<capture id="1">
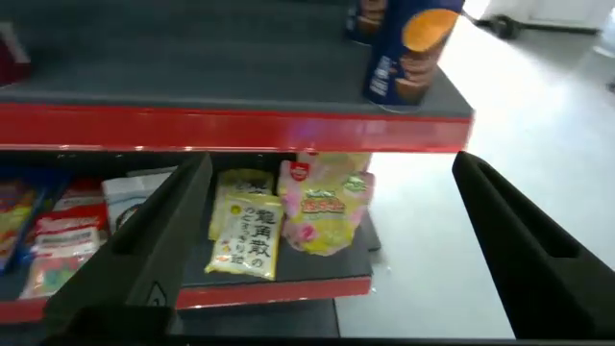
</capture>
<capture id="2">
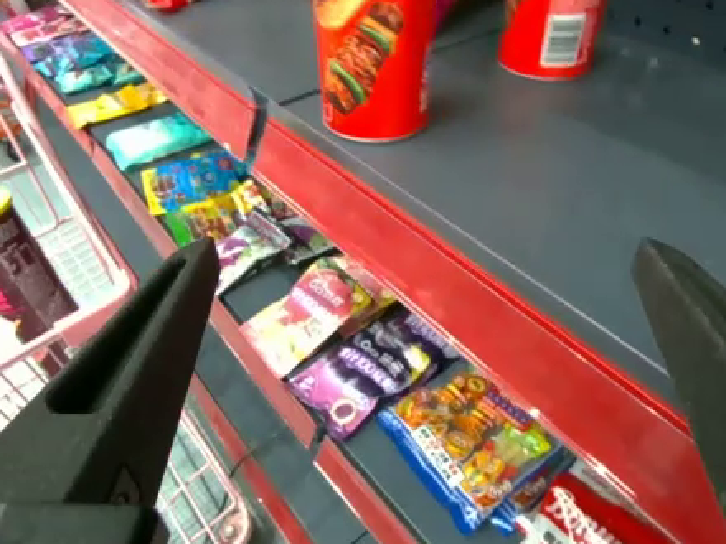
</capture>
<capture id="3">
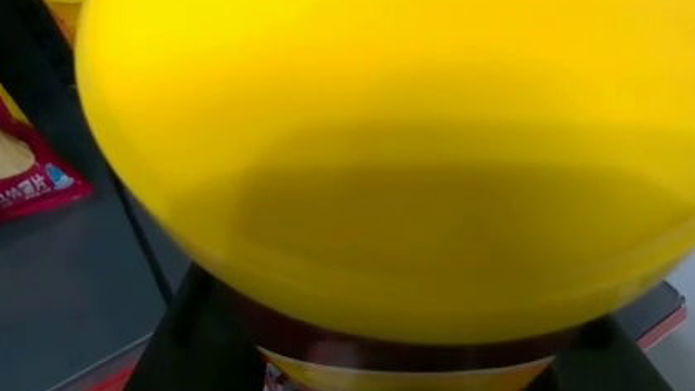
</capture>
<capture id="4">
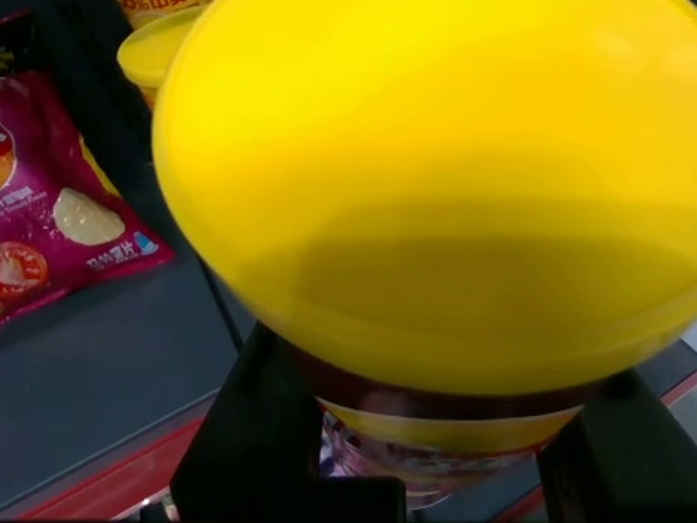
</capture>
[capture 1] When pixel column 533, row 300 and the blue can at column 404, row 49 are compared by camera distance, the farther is the blue can at column 404, row 49.
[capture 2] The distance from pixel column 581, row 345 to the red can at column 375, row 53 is 17 centimeters.
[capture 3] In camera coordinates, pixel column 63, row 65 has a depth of 47 centimeters.
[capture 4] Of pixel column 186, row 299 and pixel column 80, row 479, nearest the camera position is pixel column 80, row 479.
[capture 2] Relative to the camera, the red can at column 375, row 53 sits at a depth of 27 centimeters.
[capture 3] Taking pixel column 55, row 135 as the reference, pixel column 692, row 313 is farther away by 81 centimeters.
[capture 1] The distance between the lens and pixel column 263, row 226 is 68 centimeters.
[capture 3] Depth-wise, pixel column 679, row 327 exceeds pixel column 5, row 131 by 86 centimeters.
